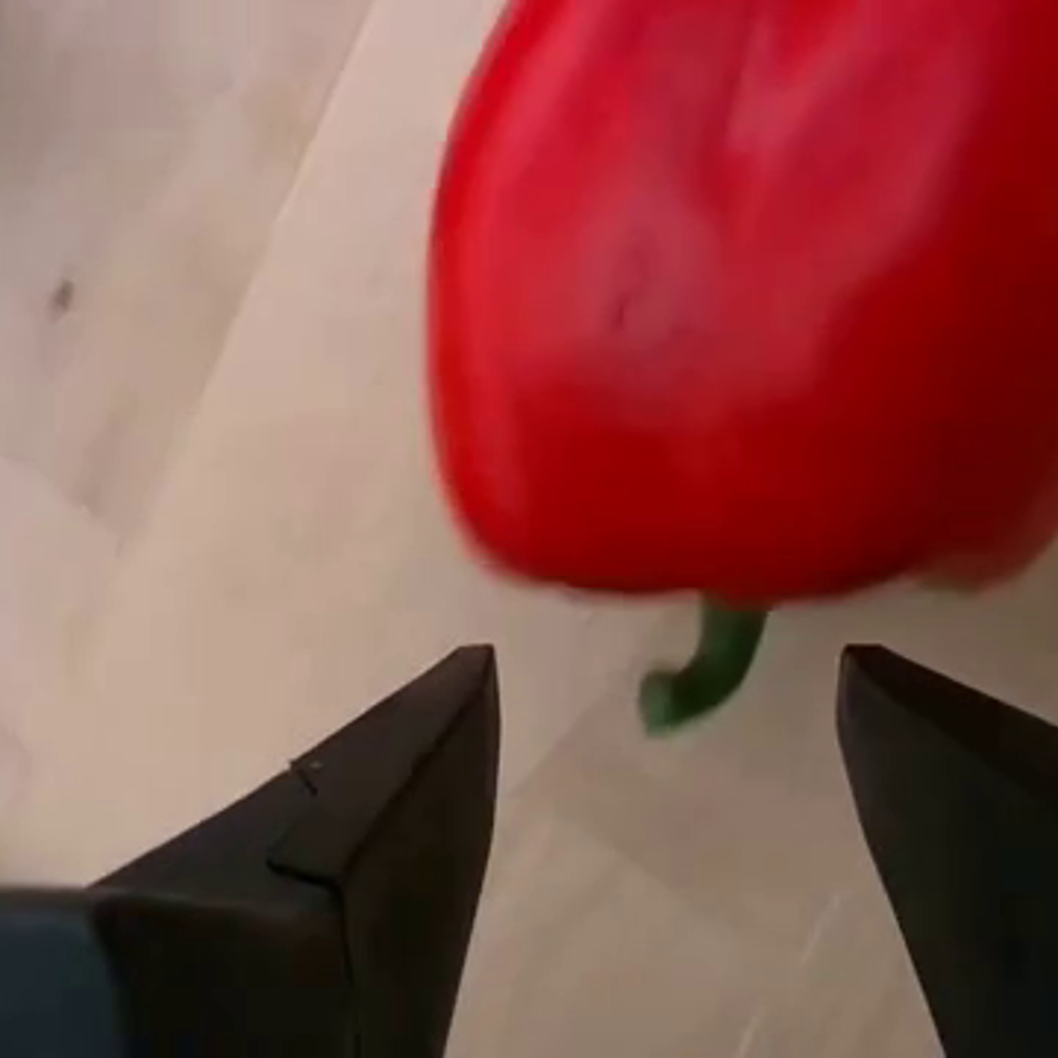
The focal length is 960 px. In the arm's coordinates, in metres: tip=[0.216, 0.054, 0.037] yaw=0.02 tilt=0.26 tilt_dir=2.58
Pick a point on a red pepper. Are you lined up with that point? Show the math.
Red pepper: at (806, 216)
Going straight down, the gripper lands at: (676, 692)
Gap right in the picture ≈ 0.012 m
Gap up in the picture ≈ 0.051 m
Picture right, in the arm's axes = (cos(yaw), sin(yaw)) = (cos(0.02), sin(0.02)) = (1.000, 0.020)
Picture up, in the arm's axes = (-sin(yaw), cos(yaw)) = (-0.020, 1.000)
Move = gap right × picture right + gap up × picture up = 0.012 × (1.000, 0.020) + 0.051 × (-0.020, 1.000) = (0.011, 0.051) m
Goal = tip + move = (0.216, 0.054) + (0.011, 0.051) = (0.227, 0.105) m
Length of the move = √(0.011² + 0.051²) = 0.052 m
Lined up (within 0.02 m)? 0.052 ≥ 0.02, so no
